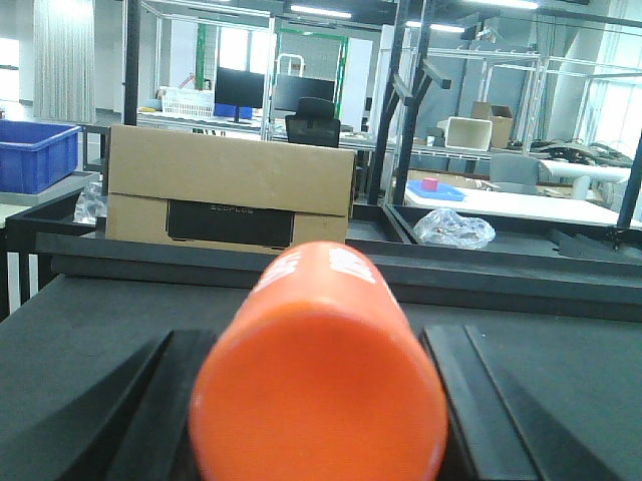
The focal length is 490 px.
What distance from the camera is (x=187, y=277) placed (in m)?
0.94

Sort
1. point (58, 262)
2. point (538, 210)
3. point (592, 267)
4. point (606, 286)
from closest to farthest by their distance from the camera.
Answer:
point (58, 262)
point (606, 286)
point (592, 267)
point (538, 210)

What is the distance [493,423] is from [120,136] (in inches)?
35.86

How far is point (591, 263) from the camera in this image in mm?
1242

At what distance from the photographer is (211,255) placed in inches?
36.45

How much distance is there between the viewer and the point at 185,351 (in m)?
0.10

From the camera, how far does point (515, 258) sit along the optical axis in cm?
122.1

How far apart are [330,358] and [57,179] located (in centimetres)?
165.2

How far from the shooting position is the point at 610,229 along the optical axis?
72.11 inches

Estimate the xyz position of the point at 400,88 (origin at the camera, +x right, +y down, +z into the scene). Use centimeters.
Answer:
(28.7, -41.0, 156.2)

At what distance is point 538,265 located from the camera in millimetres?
1231

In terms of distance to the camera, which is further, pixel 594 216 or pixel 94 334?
pixel 594 216

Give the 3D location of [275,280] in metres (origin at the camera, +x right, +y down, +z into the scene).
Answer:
(-0.008, 0.014, 0.110)

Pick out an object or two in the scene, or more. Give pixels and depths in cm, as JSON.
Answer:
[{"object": "cardboard box", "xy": [229, 184], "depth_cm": 92.3}, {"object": "blue crate", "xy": [35, 152], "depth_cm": 135.8}, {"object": "orange cylinder", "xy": [321, 402], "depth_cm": 8.1}]

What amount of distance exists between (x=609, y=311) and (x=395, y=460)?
3.720ft

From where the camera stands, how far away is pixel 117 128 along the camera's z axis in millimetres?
883

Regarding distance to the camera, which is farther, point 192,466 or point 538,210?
point 538,210

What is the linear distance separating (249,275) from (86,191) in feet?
2.28
